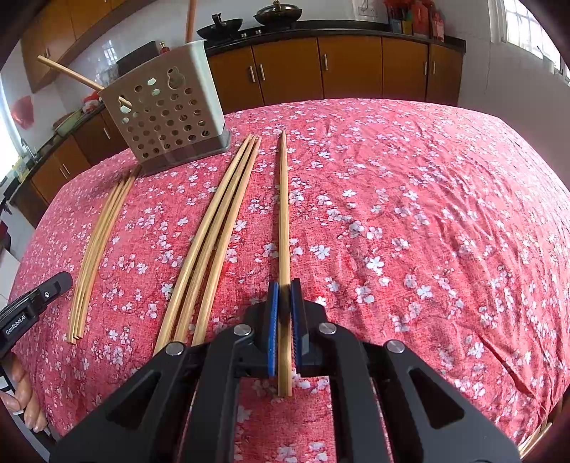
Query: checking depth order, the point at (264,298) or the point at (174,257) nearer the camera?
Result: The point at (264,298).
Query: checking depth order, the point at (436,145) or the point at (252,209) nearer the camera?
Result: The point at (252,209).
Query: checking depth order, the point at (217,228) or the point at (222,324) nearer the camera?
Result: The point at (222,324).
Query: distance camera the point at (313,94)
Result: 118.3 cm.
